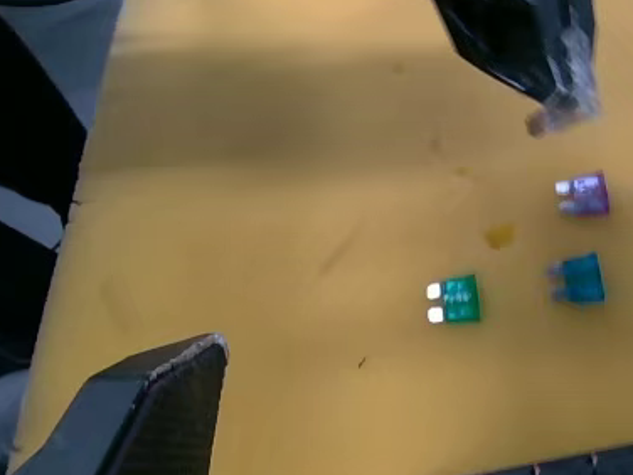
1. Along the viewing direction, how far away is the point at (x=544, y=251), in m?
The point at (x=544, y=251) sits about 0.239 metres away.
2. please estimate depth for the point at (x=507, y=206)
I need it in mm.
That's 254 millimetres.
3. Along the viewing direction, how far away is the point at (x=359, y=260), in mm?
Roughly 254 millimetres from the viewpoint.
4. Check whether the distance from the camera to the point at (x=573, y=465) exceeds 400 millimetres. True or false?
False.
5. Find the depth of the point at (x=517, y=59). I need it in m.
It's about 0.137 metres away.
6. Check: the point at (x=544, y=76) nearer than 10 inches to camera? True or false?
True.
